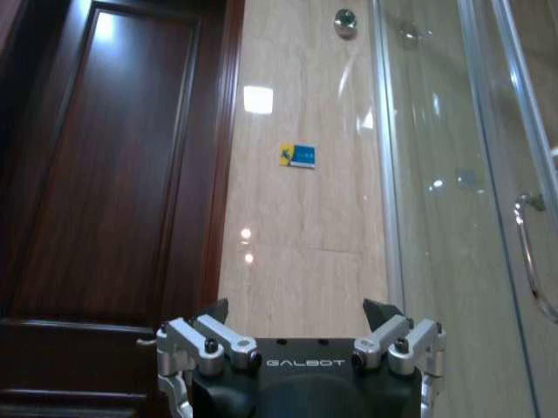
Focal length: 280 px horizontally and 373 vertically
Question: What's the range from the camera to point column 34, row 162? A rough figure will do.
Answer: 0.95 metres

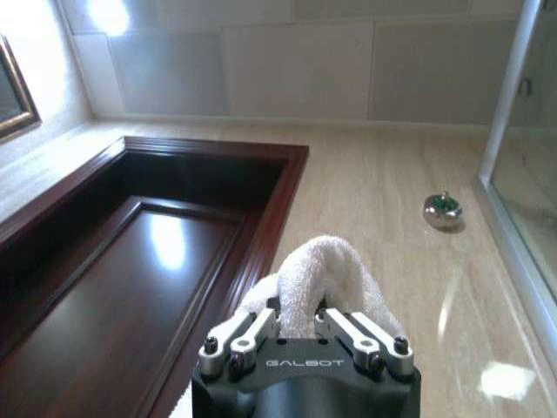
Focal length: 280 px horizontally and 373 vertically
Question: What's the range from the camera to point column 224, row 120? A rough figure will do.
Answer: 1.31 metres

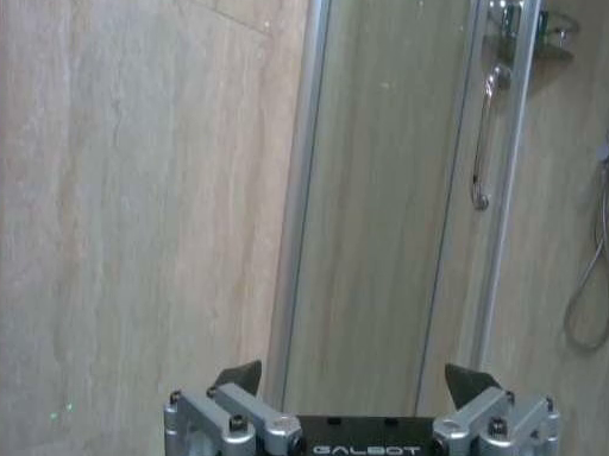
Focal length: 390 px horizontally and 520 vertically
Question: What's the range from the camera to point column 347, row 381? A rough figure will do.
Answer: 0.73 metres

